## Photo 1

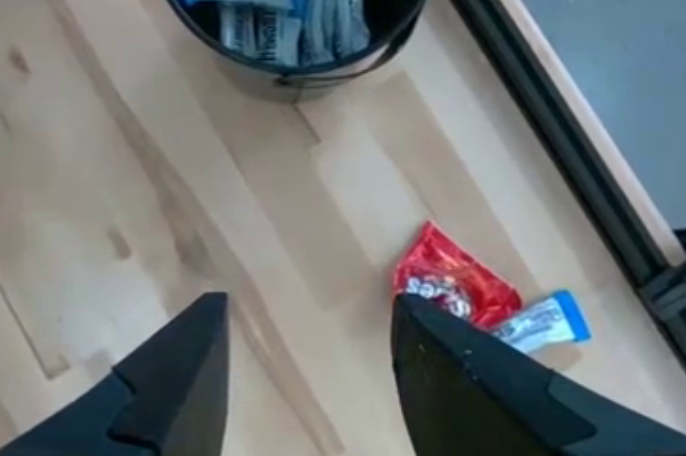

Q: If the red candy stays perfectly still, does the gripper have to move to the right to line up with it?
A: Yep
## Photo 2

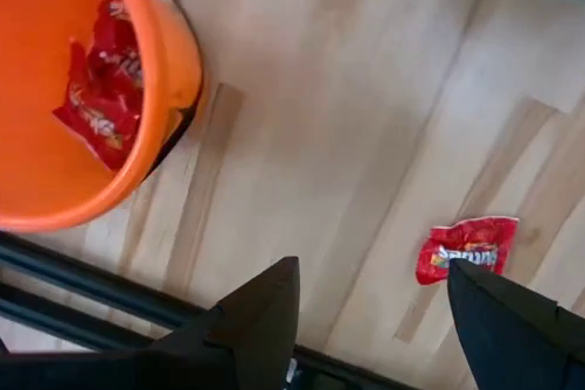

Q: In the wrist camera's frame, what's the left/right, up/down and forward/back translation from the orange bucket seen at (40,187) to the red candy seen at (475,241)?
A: Right 0.292 meters, down 0.039 meters, forward 0.078 meters
